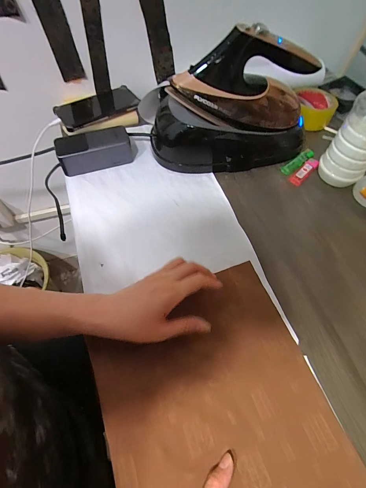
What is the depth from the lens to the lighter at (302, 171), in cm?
51.8
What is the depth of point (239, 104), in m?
0.407
